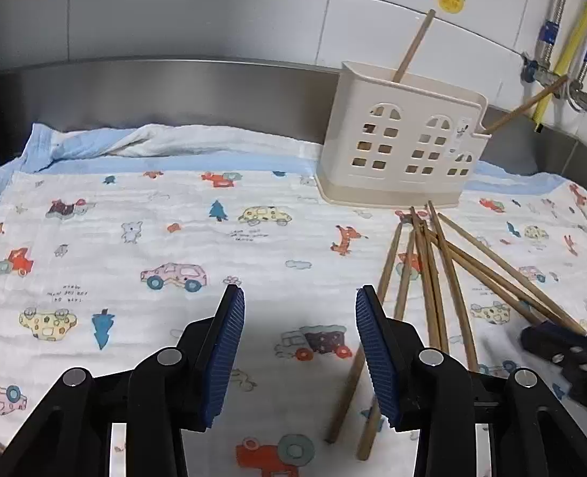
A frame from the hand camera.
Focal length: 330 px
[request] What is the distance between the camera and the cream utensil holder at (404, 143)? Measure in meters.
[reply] 0.310
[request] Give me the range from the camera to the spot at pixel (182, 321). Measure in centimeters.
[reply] 21.8
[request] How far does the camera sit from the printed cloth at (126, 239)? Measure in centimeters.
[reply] 26.2
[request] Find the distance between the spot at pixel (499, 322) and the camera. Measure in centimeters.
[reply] 25.8
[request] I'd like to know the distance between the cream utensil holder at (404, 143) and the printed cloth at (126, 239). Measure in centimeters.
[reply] 28.0
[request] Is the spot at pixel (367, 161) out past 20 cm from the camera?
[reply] Yes.
